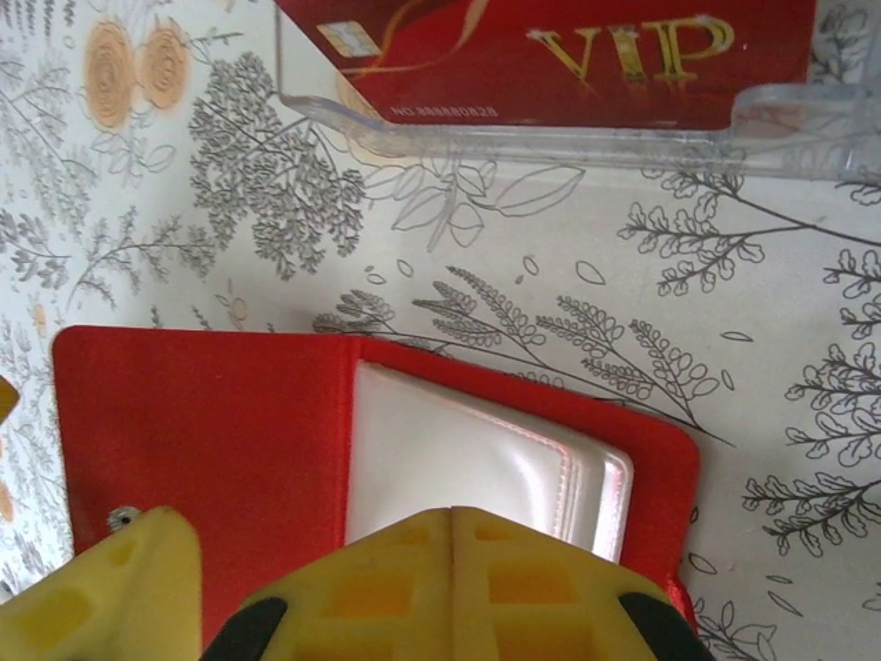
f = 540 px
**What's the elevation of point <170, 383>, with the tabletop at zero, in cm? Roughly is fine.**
4 cm

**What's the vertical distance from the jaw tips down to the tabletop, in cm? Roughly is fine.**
3 cm

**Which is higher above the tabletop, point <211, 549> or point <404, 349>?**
point <211, 549>

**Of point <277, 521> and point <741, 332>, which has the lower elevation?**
point <741, 332>

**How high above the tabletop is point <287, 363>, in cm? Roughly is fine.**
2 cm

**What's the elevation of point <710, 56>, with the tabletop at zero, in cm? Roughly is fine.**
2 cm

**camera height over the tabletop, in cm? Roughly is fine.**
11 cm

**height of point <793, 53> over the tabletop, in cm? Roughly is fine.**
2 cm

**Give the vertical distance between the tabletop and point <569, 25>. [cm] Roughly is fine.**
3 cm

